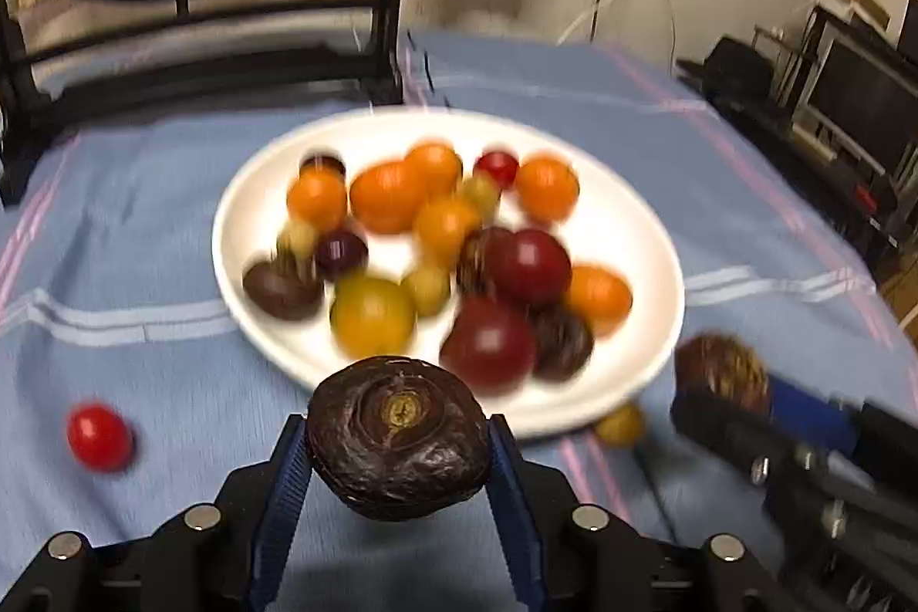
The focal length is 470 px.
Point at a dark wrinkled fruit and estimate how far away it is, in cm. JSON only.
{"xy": [397, 436], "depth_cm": 10.5}
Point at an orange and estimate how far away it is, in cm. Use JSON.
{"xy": [547, 185], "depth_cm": 27.1}
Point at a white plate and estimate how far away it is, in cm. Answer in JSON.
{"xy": [615, 230], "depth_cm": 27.5}
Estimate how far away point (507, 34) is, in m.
1.001
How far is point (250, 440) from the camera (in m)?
0.189
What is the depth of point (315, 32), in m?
0.533
